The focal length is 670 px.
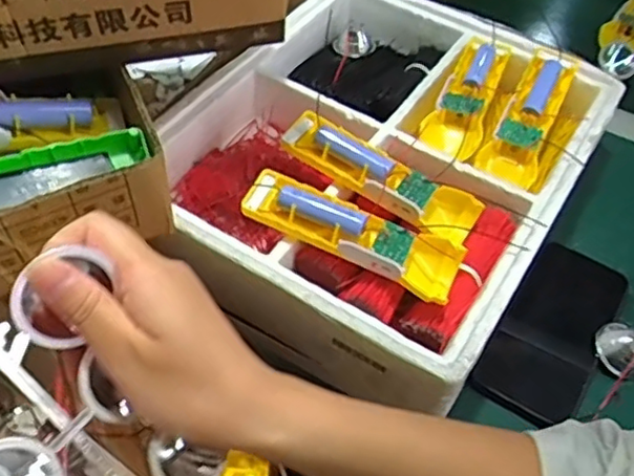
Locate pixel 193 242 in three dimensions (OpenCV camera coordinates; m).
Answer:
(-0.089, 0.003, 0.485)

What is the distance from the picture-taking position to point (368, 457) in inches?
12.31

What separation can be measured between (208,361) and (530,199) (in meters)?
0.34

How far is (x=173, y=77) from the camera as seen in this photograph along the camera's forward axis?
0.69 meters

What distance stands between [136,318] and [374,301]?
0.739ft

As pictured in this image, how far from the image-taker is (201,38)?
0.47 m

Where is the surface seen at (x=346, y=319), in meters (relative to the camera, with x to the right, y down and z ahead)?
(0.020, 0.055, 0.451)

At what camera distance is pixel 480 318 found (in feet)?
1.50

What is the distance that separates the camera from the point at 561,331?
1.763 feet

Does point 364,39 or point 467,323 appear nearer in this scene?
point 467,323

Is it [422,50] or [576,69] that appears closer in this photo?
[576,69]

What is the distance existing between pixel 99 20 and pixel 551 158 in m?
0.38

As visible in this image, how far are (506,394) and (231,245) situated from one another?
23.1cm

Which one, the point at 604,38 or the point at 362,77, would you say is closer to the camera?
the point at 362,77

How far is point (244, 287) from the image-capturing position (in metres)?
0.49

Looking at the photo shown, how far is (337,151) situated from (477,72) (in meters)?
0.16

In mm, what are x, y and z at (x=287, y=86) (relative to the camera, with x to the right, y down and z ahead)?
(-27, -137, 607)

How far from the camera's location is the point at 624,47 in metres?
0.72

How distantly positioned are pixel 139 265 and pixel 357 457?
0.13 meters

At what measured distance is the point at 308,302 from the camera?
0.46m

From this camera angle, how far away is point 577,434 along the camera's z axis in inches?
14.44

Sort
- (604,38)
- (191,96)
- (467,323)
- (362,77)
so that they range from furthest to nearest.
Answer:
(604,38)
(362,77)
(191,96)
(467,323)

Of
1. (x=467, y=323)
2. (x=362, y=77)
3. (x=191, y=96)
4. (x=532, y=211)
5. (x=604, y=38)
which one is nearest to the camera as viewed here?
(x=467, y=323)
